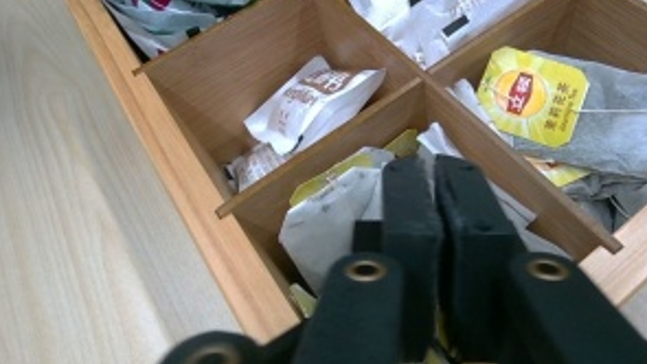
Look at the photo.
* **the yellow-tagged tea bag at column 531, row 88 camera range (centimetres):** 15.1
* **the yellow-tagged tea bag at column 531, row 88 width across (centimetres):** 3.1
